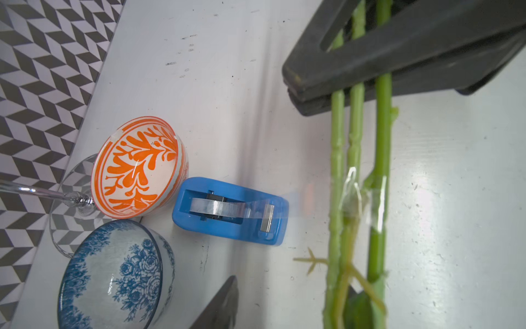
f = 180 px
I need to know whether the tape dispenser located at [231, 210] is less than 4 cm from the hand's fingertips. no
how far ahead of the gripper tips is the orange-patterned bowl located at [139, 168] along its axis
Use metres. Looks like 0.161 m.
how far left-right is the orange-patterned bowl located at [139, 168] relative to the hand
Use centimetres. About 18.8 cm left.
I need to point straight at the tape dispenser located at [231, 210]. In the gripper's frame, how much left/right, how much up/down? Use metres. Go 0.050 m left and 0.027 m down.
